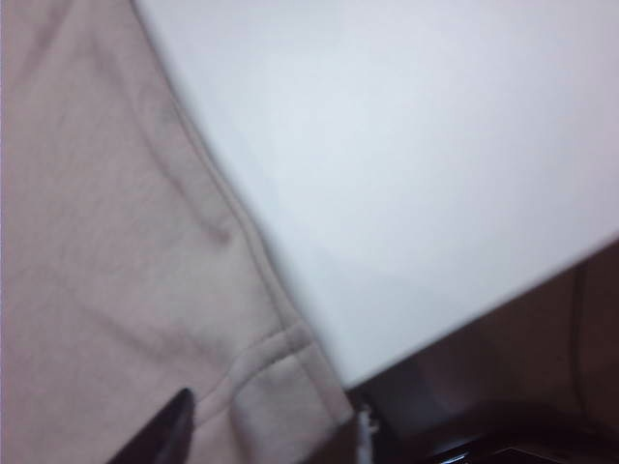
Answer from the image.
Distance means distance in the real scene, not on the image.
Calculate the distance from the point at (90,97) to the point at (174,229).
6.6 cm
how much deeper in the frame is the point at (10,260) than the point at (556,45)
11.6 cm
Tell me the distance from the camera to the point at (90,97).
16.3 cm
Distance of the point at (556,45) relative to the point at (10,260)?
22.2 cm
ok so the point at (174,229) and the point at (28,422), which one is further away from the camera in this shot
The point at (28,422)
